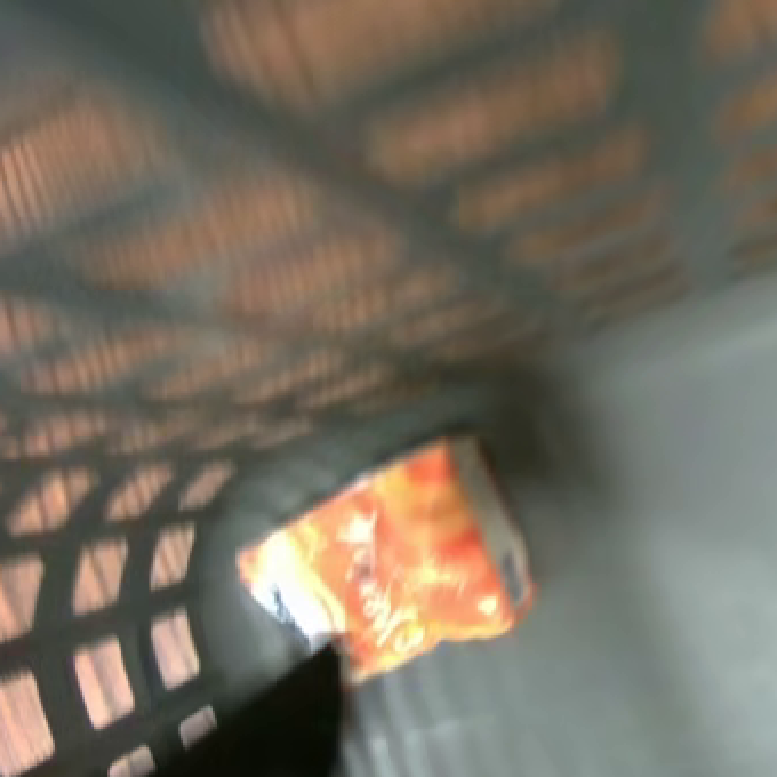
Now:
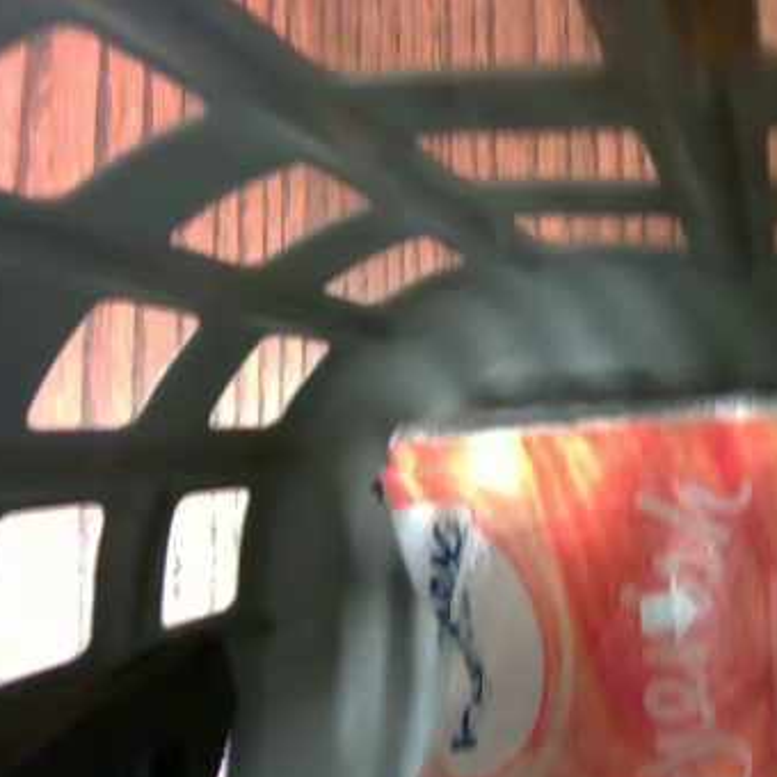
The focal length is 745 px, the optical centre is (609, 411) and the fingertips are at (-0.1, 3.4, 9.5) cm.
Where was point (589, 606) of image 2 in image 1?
[333, 587]
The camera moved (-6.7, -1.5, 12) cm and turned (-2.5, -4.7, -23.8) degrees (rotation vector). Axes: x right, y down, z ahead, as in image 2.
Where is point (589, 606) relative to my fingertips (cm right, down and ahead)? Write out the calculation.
Match in image 1: (333, 587)
Lens distortion: small
Corrected for the turn = (333, 587) rotated by (2.5, 4.7, 23.8) degrees = (362, 440)
Disparity in x = 362 - 589 = -227 px
Pixels from centre = 362 - 609 = -247 px
Depth = (focal length * move right - pixels from centre * move ahead) / disparity = (745 * (-6.7) - (-247) * 12) / (-227) = (-4991.5 - (-2964)) / (-227) = -2027.5 / (-227) = 8.9 cm
Right of the camera = (x - centre x) * depth / focal length = (589 - 609) * 8.9 / 745 = -0.2 cm
Down from the camera = (y - centre y) * depth / focal length = (606 - 411) * 8.9 / 745 = 2.3 cm
Offset = (right, down, depth) - fingertips = (-0.2, 2.3, 8.9) - (-0.1, 3.4, 9.5) = (-0.1, -1.1, -0.6) cm
If I closed now, would that point be between the fingertips? maybe
